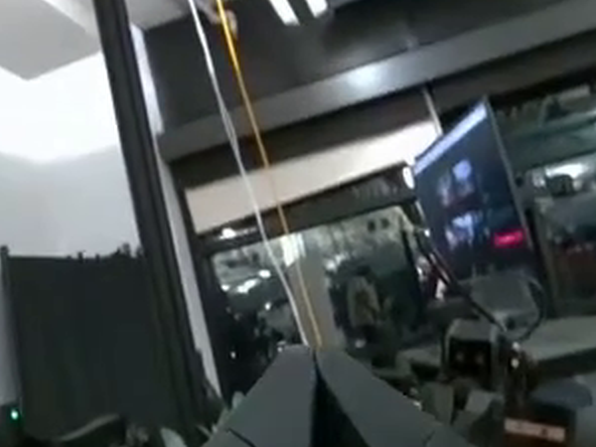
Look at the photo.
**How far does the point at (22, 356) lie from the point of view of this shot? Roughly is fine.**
I'd say 291 centimeters.

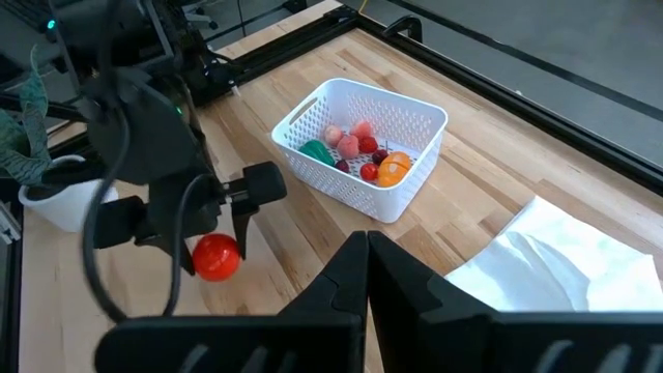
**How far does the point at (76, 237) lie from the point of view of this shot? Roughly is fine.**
I'd say 50 centimeters.

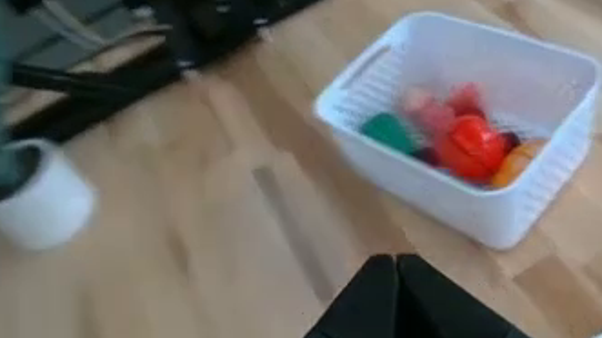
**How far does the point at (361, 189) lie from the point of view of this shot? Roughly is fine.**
I'd say 54 centimeters.

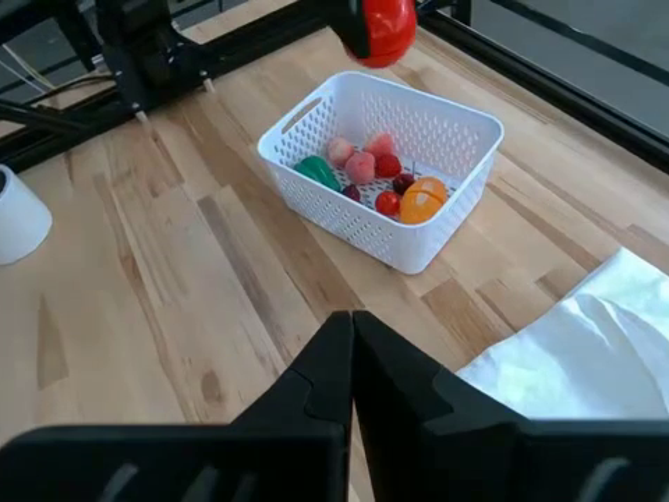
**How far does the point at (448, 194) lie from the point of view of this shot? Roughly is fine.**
I'd say 46 centimeters.

